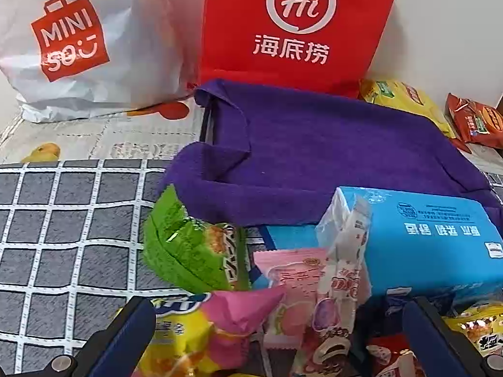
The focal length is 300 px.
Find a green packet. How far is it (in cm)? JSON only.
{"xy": [199, 257], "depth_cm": 16.8}
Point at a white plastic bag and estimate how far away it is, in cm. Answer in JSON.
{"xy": [80, 32], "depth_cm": 22.8}
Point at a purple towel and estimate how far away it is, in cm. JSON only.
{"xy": [280, 151], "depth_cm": 31.8}
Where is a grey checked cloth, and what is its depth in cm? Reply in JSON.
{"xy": [31, 257], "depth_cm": 17.2}
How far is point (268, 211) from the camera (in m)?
0.226
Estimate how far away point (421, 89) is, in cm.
52.1
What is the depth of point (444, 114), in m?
0.560
